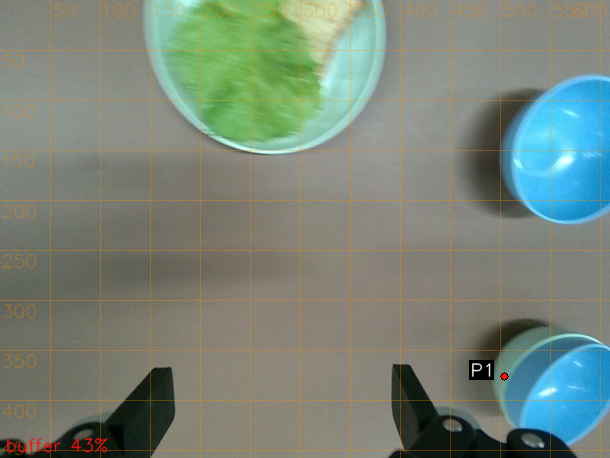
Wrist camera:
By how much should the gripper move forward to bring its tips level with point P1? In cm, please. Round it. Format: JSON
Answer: {"estimate_cm": 23}
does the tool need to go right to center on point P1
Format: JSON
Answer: {"estimate": true}
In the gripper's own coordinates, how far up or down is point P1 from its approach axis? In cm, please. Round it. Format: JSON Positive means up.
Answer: {"up_cm": -11}
